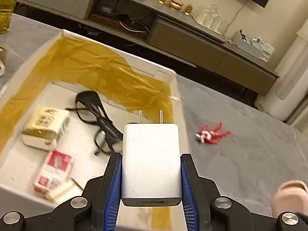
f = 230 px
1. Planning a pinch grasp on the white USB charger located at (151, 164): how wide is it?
2.9 centimetres
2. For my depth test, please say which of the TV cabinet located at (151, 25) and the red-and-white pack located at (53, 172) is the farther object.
The TV cabinet
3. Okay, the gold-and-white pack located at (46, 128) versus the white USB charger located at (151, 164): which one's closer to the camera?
The white USB charger
